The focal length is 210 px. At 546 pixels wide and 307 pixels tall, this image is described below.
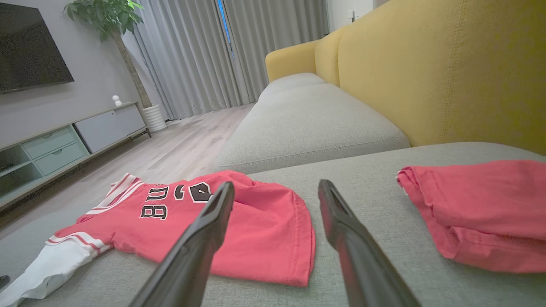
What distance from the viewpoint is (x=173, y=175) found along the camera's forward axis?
4.866 ft

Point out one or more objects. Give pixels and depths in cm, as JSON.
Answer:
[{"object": "yellow backrest", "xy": [427, 64], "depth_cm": 46.0}, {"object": "red cloth", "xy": [482, 209], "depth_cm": 16.4}]

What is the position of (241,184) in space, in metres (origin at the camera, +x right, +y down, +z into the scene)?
(-0.044, 0.020, 0.294)

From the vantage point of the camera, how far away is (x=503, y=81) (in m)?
0.388

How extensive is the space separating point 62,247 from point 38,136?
202.8 centimetres

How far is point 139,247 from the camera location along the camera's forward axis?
10.18 inches

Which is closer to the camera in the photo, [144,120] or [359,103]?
[359,103]

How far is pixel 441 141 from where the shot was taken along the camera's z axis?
0.485m

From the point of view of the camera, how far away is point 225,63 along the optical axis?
330.6 centimetres

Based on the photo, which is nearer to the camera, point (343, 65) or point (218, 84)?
point (343, 65)

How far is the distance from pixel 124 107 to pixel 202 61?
4.790 feet

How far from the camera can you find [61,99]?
2076mm

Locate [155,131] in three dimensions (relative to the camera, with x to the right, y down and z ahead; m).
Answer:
(-1.741, -0.585, 3.103)

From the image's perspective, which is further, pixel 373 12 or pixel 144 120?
pixel 144 120

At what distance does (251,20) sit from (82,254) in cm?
358.5

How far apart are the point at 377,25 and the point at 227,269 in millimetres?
878

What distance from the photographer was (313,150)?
551mm

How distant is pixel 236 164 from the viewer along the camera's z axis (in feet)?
1.944
